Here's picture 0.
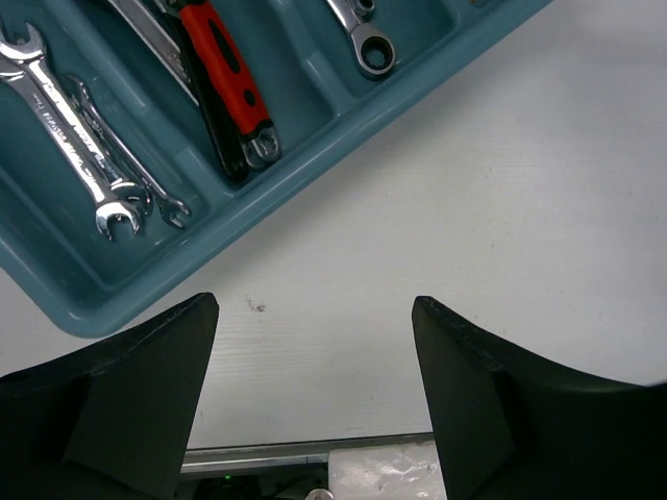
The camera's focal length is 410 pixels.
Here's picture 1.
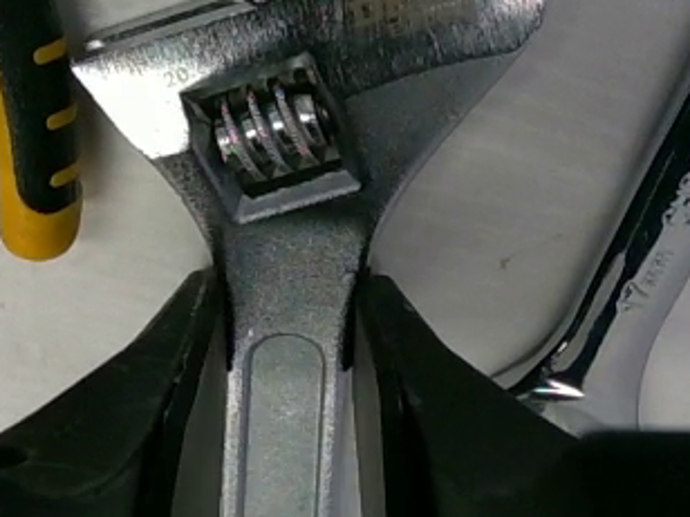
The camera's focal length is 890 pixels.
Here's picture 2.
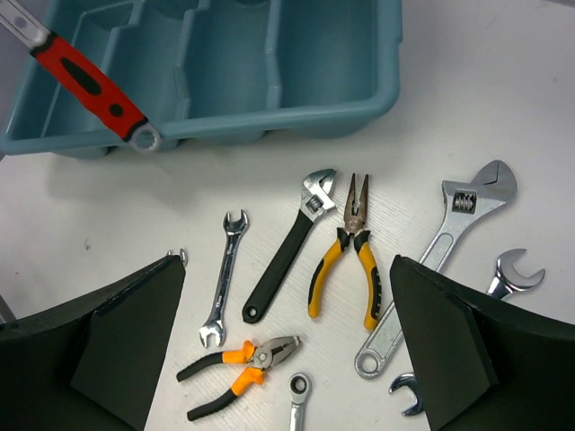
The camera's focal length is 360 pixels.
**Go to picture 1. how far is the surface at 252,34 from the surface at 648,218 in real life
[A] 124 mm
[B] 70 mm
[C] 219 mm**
B

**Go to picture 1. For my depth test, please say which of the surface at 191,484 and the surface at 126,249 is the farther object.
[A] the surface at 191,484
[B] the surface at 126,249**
B

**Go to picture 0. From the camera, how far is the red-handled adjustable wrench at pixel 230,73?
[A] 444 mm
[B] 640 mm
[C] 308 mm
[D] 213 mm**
C

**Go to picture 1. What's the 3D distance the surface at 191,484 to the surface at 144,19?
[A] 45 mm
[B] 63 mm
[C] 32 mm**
B

